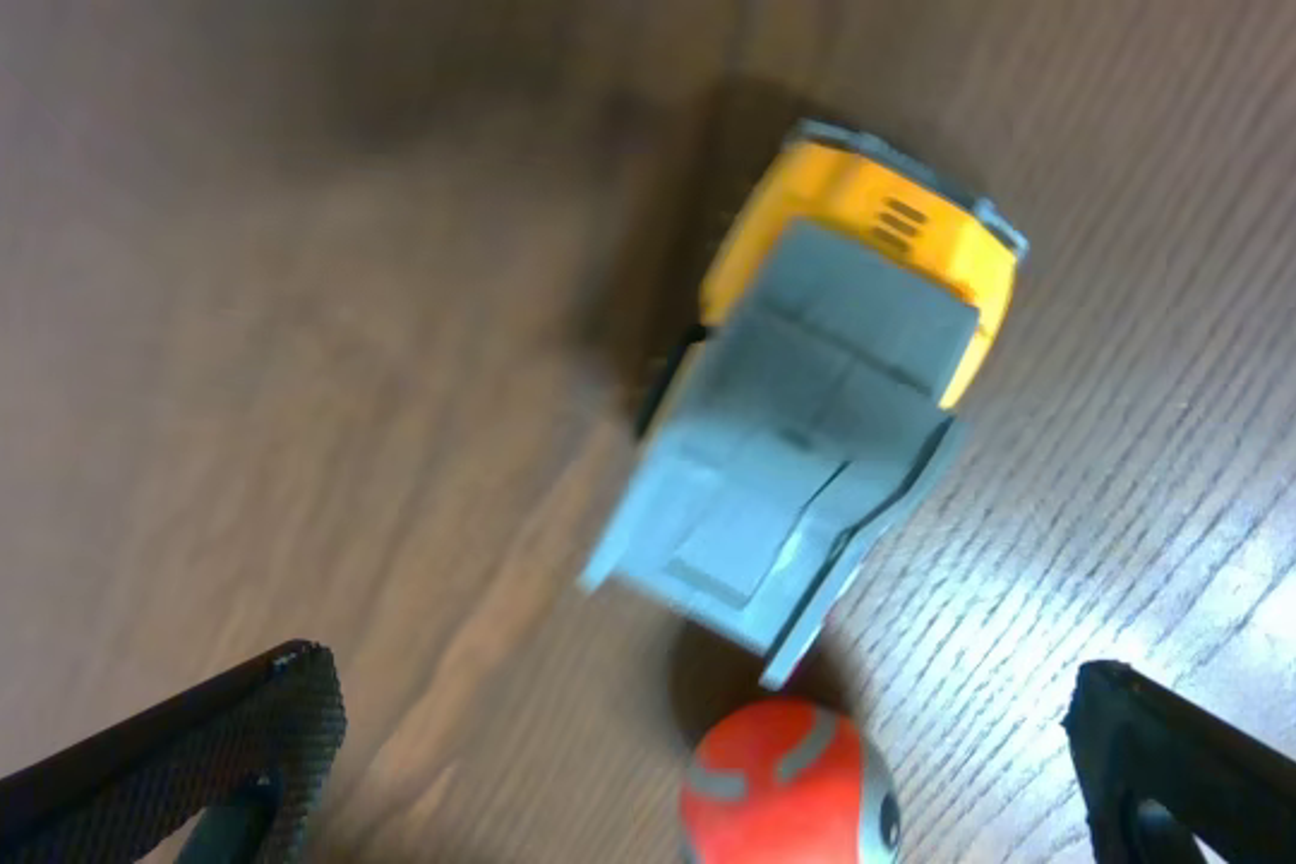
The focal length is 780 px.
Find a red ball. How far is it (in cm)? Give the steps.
Pixel: (788, 802)
Opposite edges: (687, 781), (891, 781)
Size in pixels = 891 - 687 = 204 px
Real size ≈ 5.0 cm
Distance = focal length · real size / size in pixels = 780 · 5.0 / 204 = 19.1 cm
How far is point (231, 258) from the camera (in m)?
0.217
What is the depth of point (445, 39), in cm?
19.5
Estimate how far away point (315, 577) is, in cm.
24.0
